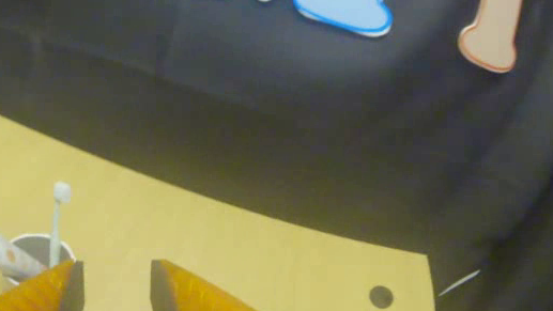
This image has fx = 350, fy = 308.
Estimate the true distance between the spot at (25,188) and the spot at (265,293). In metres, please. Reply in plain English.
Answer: Estimated: 0.445 meters.
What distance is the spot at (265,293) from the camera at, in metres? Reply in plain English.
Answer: The depth is 0.515 meters.
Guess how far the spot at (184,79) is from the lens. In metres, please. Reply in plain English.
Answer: It's 0.561 meters away.
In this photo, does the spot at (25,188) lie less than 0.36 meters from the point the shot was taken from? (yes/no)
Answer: No
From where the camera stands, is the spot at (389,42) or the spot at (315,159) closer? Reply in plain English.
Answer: the spot at (389,42)
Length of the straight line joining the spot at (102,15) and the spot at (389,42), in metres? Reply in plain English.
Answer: It's about 0.504 meters.
